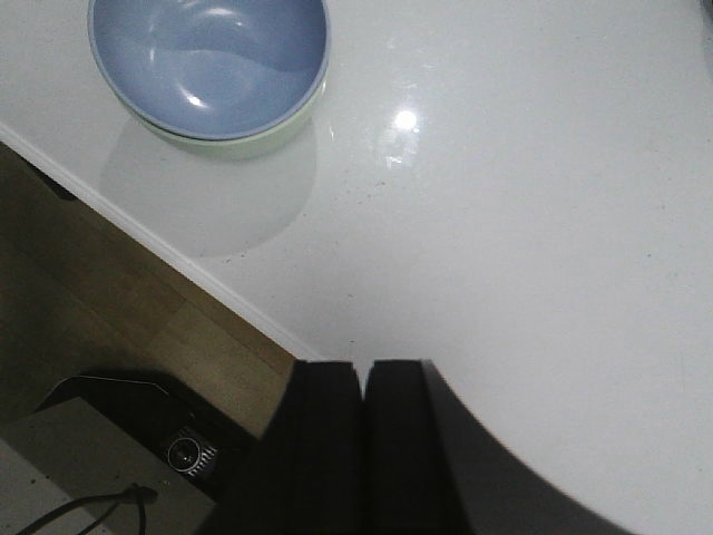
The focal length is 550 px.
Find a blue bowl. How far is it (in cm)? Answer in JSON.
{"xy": [206, 69], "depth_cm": 37.8}
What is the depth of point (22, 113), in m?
0.380
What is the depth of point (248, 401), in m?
1.144
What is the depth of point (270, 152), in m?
0.378
